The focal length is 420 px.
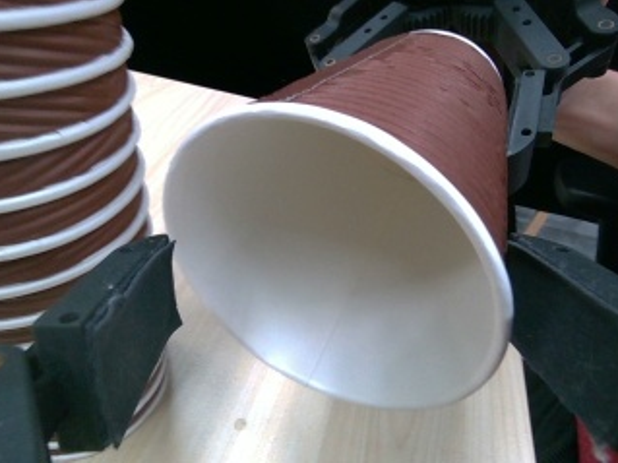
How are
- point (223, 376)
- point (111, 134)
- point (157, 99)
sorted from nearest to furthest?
point (111, 134) → point (223, 376) → point (157, 99)

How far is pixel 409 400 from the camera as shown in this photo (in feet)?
0.367

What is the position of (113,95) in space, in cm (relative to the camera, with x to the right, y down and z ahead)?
(-5.7, -3.9, 11.9)

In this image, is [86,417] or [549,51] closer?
[86,417]

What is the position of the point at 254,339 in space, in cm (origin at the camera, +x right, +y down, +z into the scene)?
(-1.7, 3.4, 13.2)

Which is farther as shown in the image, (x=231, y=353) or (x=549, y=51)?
(x=231, y=353)

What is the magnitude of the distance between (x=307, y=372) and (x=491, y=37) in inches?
6.16

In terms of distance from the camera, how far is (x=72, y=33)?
0.099 meters

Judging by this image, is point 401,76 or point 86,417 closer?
point 86,417

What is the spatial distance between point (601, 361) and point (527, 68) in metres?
0.128

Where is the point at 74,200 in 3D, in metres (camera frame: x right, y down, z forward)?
(-0.068, -0.009, 0.118)

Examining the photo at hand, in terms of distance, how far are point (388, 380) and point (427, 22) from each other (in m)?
0.157

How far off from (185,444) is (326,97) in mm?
188

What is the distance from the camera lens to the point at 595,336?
0.067 m

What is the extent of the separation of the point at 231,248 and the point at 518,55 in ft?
0.432

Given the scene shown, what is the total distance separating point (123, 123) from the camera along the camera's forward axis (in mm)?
128

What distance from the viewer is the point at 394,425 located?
227 millimetres

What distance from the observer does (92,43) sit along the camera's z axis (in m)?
0.105

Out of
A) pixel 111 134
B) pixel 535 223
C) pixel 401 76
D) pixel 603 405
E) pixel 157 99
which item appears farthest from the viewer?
pixel 535 223

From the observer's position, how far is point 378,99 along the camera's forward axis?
83 millimetres

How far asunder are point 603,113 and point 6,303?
362 millimetres

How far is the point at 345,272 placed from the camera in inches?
5.47

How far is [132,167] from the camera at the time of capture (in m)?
0.142
